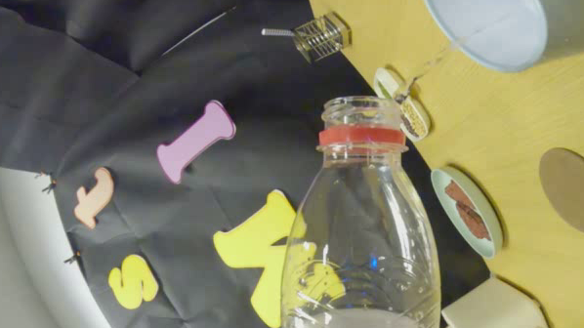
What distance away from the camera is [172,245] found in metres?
1.000

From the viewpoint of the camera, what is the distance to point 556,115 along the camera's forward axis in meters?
0.217

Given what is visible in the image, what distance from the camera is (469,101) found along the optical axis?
36.6 centimetres

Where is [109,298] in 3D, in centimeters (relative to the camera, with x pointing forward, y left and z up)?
(111.1, 82.7, -57.7)

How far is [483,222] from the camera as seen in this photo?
47.4cm

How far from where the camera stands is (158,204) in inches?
40.67

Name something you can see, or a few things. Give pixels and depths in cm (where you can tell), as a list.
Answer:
- cup (502,2)
- tilted bottle (360,290): 8.9 cm

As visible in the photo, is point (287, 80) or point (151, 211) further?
point (151, 211)

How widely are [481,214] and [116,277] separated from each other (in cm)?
129.2

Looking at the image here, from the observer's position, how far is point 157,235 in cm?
102.8

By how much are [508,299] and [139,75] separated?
1338 millimetres

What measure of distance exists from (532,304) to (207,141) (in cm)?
95.9

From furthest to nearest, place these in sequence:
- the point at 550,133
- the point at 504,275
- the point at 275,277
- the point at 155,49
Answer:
the point at 155,49
the point at 275,277
the point at 504,275
the point at 550,133

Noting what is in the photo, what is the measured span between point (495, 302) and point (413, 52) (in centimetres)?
49.9

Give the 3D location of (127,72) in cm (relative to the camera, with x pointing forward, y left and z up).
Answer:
(102.4, 61.1, 42.5)

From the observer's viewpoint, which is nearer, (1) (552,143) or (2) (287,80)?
(1) (552,143)

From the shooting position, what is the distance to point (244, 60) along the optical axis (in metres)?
0.974

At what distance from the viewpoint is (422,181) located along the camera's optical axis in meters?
0.732
